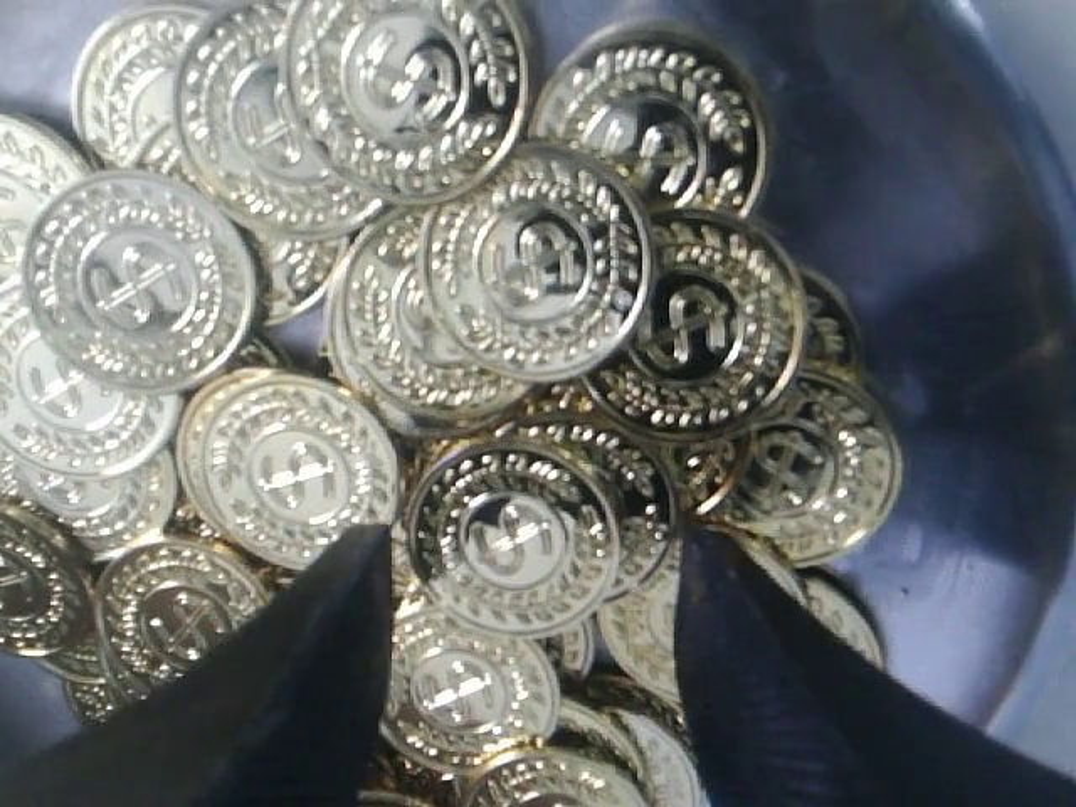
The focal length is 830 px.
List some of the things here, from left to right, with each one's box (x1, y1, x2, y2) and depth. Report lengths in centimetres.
- dark blue bowl: [0, 0, 1076, 762], 11.1 cm
- gold coin: [0, 506, 92, 657], 14.8 cm
- gold coin: [39, 636, 106, 686], 15.2 cm
- gold coin: [96, 540, 269, 688], 14.3 cm
- gold coin: [382, 607, 560, 773], 14.2 cm
- gold coin: [405, 439, 620, 637], 13.1 cm
- gold coin: [541, 619, 597, 679], 14.1 cm
- gold coin: [546, 698, 647, 787], 14.3 cm
- gold coin: [582, 672, 689, 743], 14.4 cm
- gold coin: [597, 541, 681, 704], 13.8 cm
- gold coin: [610, 708, 708, 807], 14.3 cm
- gold coin: [666, 432, 752, 523], 12.7 cm
- gold coin: [721, 372, 901, 567], 12.5 cm
- gold coin: [802, 271, 862, 380], 12.0 cm

